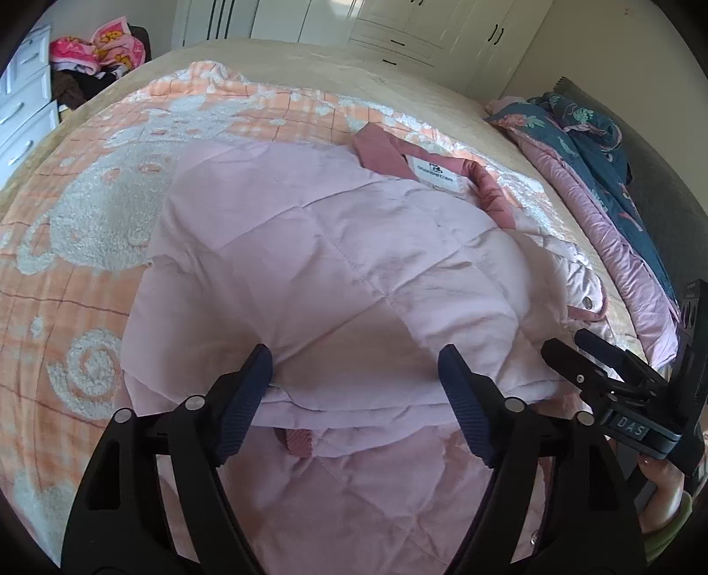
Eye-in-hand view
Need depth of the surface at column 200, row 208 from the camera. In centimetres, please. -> Roughly 13.2 centimetres from the viewpoint.
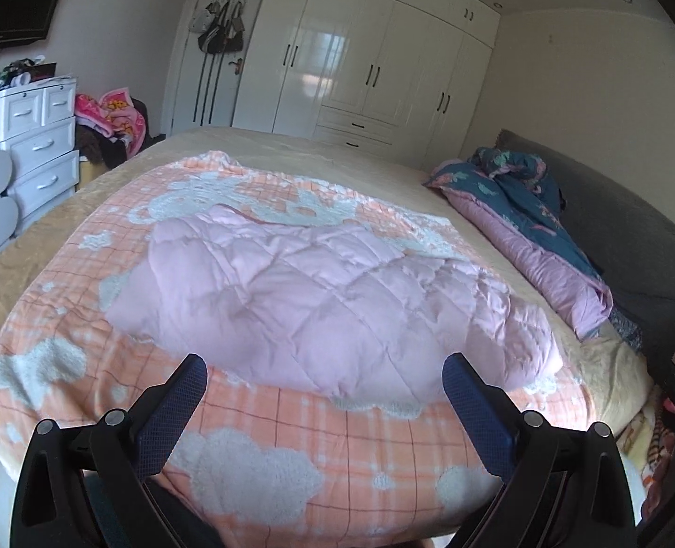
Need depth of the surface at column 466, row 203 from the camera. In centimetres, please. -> Roughly 119.2 centimetres from the viewpoint.
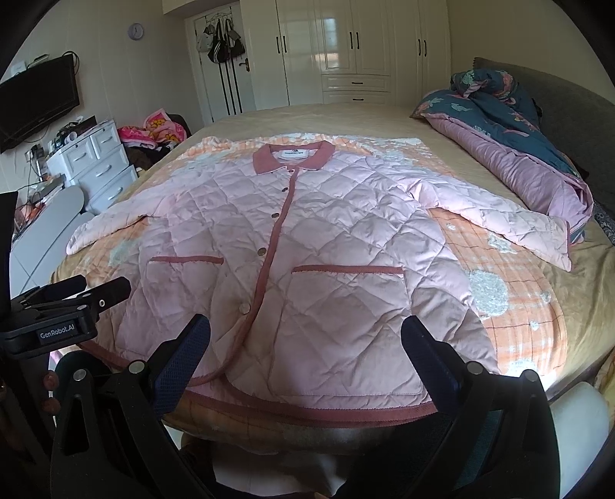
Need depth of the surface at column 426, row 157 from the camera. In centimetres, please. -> Roughly 64.4 centimetres from the viewpoint.
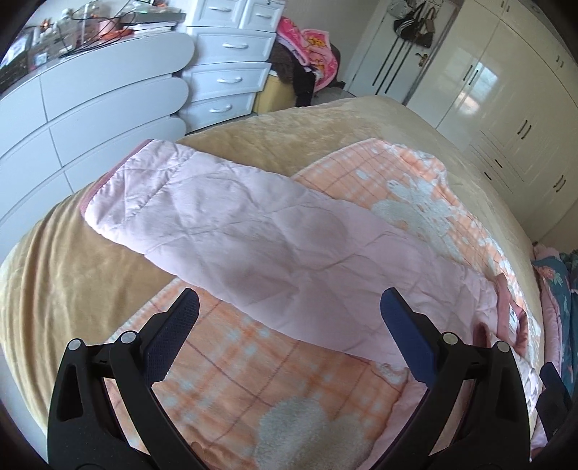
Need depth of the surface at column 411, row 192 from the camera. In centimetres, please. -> Roughly 40.2 centimetres from the viewpoint.
